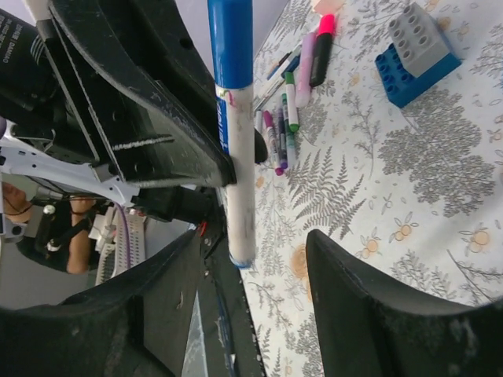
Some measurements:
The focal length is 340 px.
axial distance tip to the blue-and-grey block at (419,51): 19.5cm
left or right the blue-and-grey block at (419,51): right
